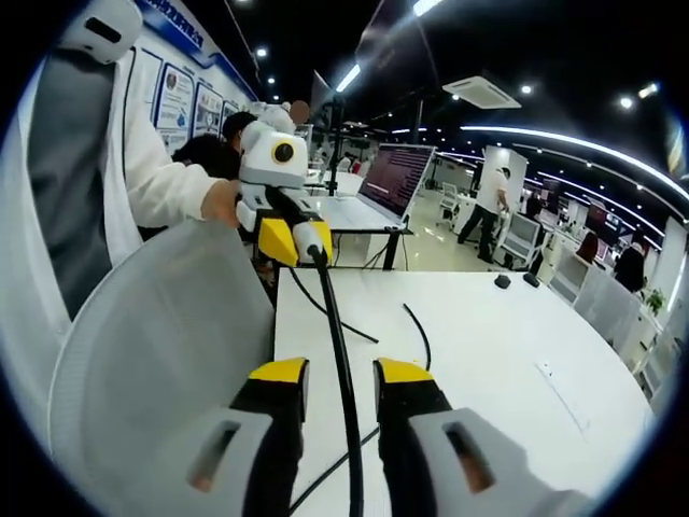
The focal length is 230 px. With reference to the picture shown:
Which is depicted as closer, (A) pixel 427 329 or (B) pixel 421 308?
(A) pixel 427 329

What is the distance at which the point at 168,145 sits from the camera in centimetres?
133.7

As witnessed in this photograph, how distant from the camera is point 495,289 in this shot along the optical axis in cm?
68.3

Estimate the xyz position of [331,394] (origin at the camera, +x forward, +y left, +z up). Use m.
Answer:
(0.298, 0.021, -0.201)

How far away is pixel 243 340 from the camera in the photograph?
319 millimetres

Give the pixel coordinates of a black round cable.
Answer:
[346,377]

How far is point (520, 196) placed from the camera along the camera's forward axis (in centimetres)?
448.6

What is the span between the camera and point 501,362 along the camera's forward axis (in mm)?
374

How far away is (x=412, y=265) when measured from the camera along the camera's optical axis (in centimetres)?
265.2

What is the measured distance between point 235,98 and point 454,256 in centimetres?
415.3

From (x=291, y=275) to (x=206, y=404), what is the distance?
0.416 meters

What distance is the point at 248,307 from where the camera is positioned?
36.5cm

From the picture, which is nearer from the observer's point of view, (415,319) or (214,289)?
(214,289)

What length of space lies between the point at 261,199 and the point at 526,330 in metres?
0.717

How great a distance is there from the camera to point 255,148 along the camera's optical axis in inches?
8.46

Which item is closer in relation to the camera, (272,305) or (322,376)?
(322,376)

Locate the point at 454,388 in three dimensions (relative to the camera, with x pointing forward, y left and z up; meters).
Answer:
(0.320, -0.193, -0.225)

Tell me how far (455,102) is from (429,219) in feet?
8.727
